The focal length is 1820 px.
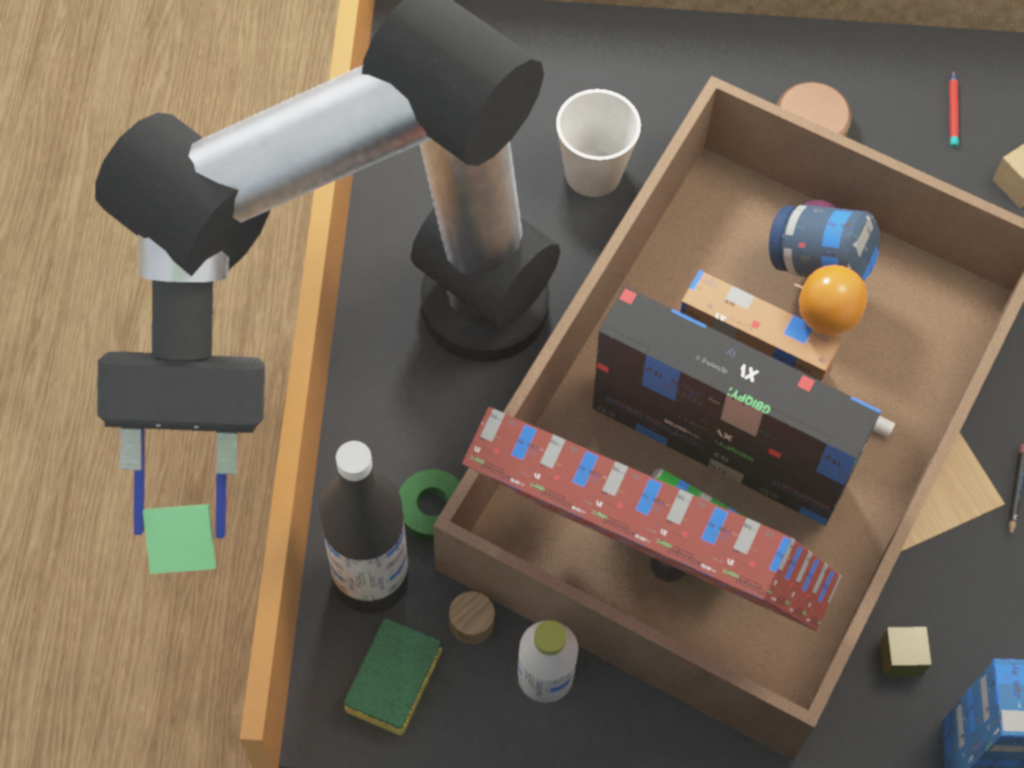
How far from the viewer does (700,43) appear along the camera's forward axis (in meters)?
2.135

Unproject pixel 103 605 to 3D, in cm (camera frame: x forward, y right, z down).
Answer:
(271.9, -61.1, 33.1)

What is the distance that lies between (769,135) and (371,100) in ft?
2.021

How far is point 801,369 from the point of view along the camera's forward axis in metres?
1.872

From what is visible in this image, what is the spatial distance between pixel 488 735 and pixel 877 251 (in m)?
0.650

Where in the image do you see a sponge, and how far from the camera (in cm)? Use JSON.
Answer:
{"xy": [393, 676], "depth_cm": 176.0}

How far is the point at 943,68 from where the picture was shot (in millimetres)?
2126

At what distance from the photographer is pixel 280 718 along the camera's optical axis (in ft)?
5.705

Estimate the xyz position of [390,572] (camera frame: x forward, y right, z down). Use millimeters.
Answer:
(1737, -116, 180)

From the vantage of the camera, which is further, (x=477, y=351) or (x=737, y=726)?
(x=477, y=351)

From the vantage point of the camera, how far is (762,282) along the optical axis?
199.1 centimetres

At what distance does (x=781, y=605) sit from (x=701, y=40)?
838mm

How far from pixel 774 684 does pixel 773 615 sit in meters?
0.071

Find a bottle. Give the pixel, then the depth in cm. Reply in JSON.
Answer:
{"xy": [364, 533], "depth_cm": 164.1}

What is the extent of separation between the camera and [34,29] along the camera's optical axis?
10.438 feet

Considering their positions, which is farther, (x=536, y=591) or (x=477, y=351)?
(x=477, y=351)

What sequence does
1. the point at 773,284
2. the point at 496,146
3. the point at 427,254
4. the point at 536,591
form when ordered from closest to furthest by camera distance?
1. the point at 496,146
2. the point at 536,591
3. the point at 427,254
4. the point at 773,284

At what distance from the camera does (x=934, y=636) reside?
1.819 metres

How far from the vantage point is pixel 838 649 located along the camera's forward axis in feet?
5.544
